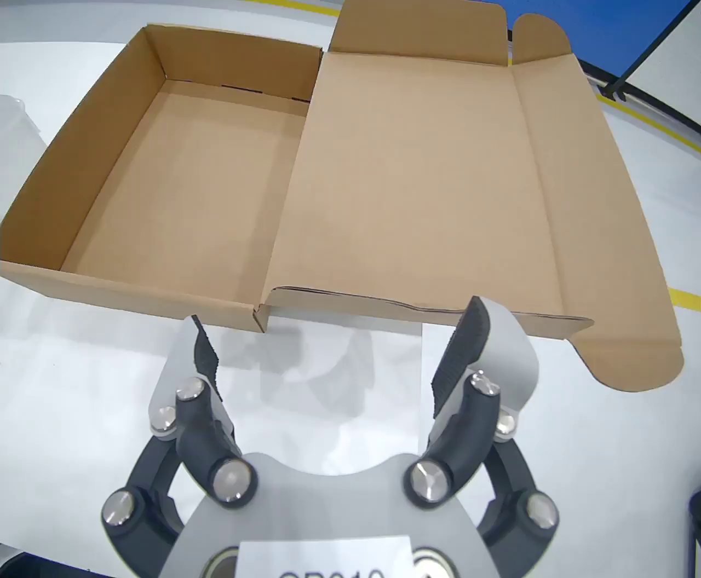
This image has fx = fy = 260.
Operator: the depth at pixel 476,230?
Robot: Looks like 8.0 in.
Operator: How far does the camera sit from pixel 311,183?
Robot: Maybe 8.2 in.
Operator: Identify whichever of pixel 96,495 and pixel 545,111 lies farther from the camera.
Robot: Pixel 545,111 is further.
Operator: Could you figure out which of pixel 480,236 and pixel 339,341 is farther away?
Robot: I think pixel 339,341.
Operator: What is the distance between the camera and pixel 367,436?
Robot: It's about 8.3 in away.
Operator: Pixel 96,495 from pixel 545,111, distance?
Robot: approx 19.2 in
